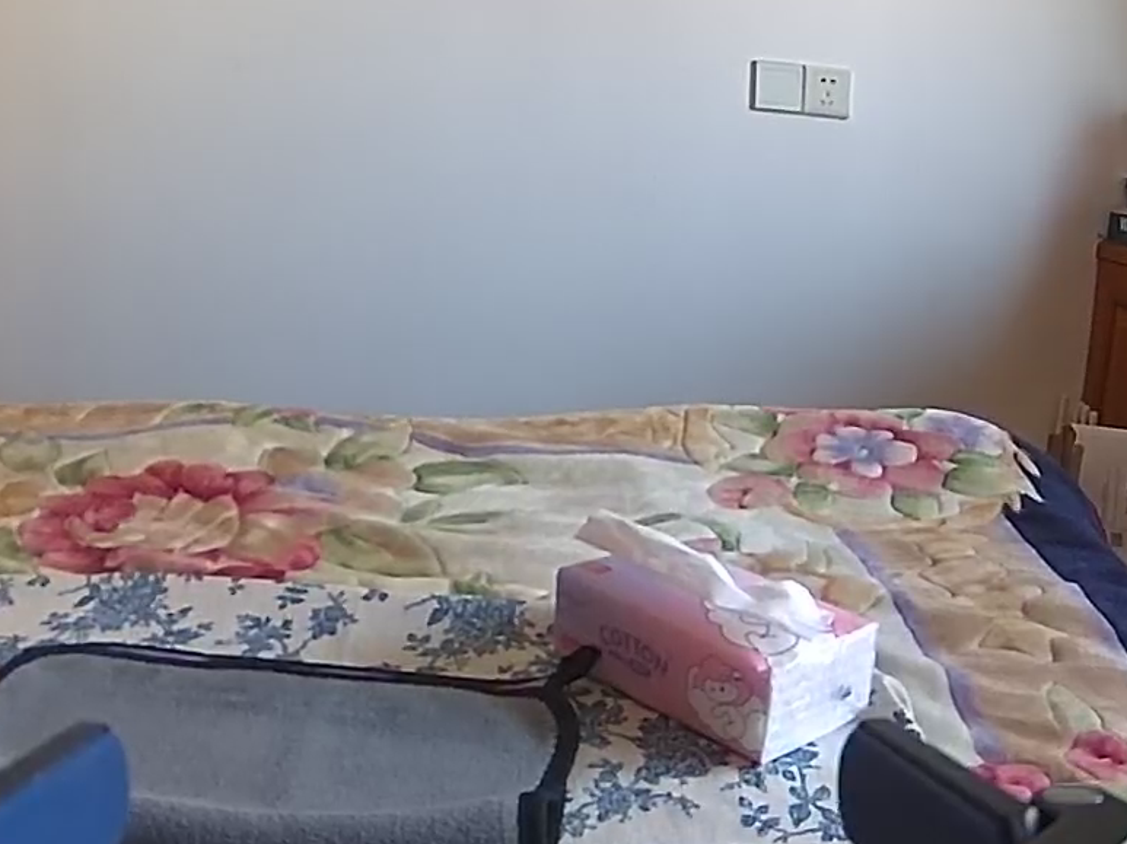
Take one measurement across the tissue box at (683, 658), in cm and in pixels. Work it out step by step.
Physical span ≈ 17.6 cm
Edges: (556, 629), (868, 702)
Span in the image = sqrt((868 - 556)^2 + (702 - 629)^2) = 320 px
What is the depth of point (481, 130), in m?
1.734
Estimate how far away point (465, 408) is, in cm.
186.9
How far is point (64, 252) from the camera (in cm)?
182.7
